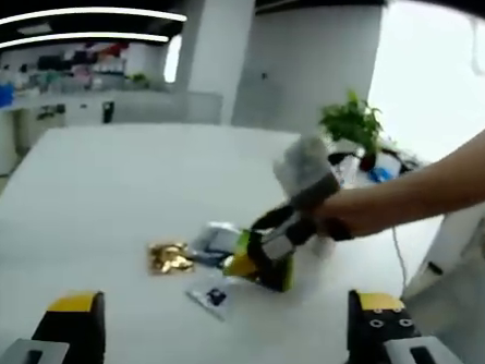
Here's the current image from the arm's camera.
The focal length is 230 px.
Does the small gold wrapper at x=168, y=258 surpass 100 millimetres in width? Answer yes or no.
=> no
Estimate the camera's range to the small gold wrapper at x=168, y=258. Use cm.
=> 31.8
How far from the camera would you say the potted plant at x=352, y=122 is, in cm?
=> 92.5
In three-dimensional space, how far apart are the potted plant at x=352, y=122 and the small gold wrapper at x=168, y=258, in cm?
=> 102.7
